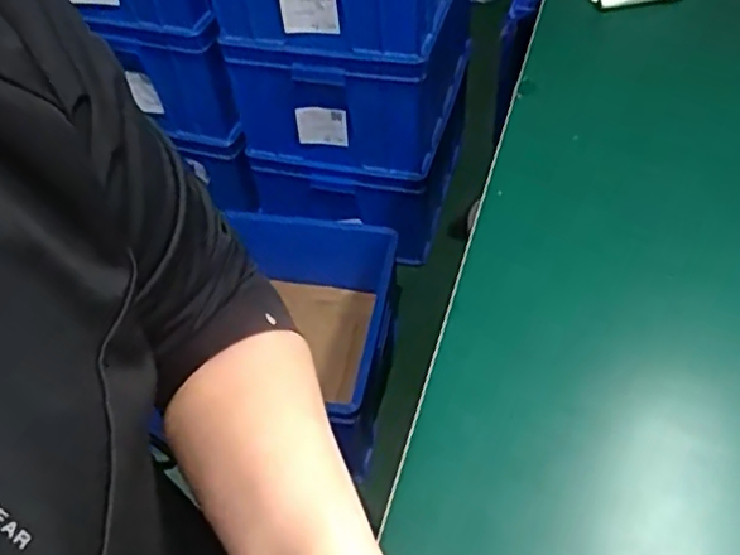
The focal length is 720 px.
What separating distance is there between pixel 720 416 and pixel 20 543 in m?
0.476

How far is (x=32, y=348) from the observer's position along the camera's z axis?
0.727ft

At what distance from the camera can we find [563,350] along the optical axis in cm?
60.2

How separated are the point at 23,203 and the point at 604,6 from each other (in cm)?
82.2

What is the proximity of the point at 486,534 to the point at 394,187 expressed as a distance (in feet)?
3.667

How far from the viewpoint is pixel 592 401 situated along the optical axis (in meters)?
0.560

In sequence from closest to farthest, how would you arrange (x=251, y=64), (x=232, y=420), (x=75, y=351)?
(x=75, y=351)
(x=232, y=420)
(x=251, y=64)

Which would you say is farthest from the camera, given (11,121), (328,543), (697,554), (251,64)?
(251,64)

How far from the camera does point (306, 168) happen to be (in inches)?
62.12

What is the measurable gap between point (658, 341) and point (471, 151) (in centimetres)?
133.3

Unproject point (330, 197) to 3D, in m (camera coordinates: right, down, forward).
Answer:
(-0.091, -0.183, 1.645)

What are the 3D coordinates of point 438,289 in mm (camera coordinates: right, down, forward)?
(169, 29, 1783)

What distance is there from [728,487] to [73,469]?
1.412ft

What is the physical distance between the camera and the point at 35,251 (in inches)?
8.85

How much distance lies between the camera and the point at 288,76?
4.577ft

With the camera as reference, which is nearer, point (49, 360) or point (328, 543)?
point (49, 360)

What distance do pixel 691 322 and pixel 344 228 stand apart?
0.961 meters

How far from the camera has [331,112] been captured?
4.696ft

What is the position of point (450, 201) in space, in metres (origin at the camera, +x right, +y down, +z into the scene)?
(0.214, -0.205, 1.934)

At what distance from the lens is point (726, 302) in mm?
594

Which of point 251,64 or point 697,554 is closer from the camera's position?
point 697,554

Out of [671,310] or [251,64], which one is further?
[251,64]

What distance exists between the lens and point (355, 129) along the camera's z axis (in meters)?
1.449
